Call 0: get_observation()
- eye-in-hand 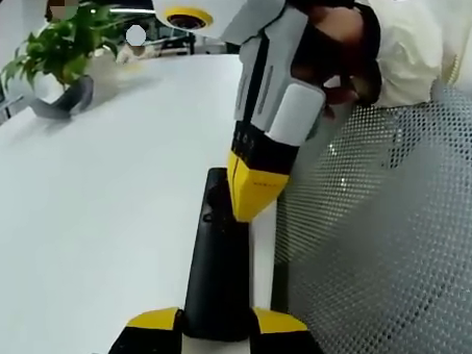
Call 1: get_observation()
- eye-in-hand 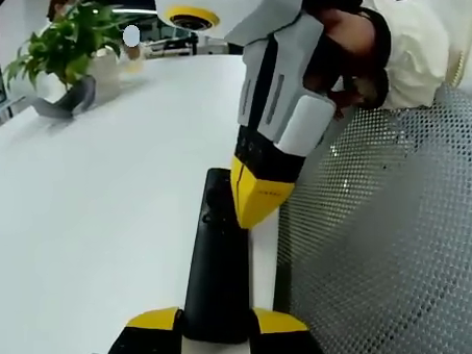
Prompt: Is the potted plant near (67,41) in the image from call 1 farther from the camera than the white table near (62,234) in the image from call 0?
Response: yes

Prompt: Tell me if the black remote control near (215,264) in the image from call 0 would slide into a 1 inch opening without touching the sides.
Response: no

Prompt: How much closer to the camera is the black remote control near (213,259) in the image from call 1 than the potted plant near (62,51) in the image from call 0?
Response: 8.0 inches

